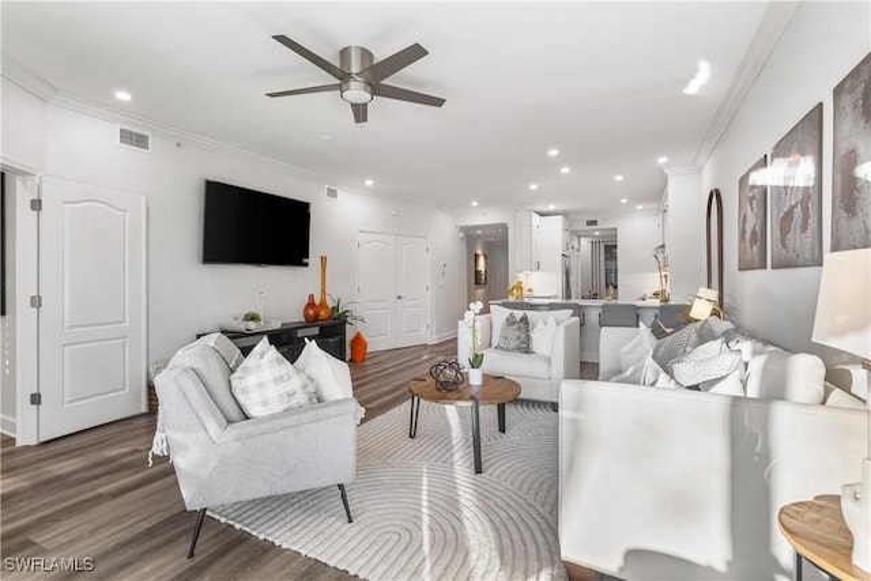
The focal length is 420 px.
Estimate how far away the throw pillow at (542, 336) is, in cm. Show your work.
Endpoints: (549, 316), (541, 355)
Physical span ≈ 38.7 cm
Apparent span = sqrt((549 - 541)^2 + (355 - 316)^2) = 40 px
Depth = focal length * physical span / apparent span = 420 * 38.7 / 40 = 406.4 cm
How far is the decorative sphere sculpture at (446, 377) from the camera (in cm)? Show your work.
Endpoints: (430, 375), (464, 375)
Physical span ≈ 24.6 cm
Apparent span = 464 - 430 = 34 px
Depth = focal length * physical span / apparent span = 420 * 24.6 / 34 = 303.9 cm
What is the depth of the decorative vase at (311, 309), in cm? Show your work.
Endpoints: (311, 293), (311, 323)
Physical span ≈ 38.5 cm
Apparent span = 323 - 293 = 30 px
Depth = focal length * physical span / apparent span = 420 * 38.5 / 30 = 539.0 cm
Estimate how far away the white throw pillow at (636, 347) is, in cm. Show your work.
Endpoints: (651, 330), (620, 372)
Physical span ≈ 34.9 cm
Apparent span = sqrt((651 - 620)^2 + (372 - 330)^2) = 52 px
Depth = focal length * physical span / apparent span = 420 * 34.9 / 52 = 281.9 cm
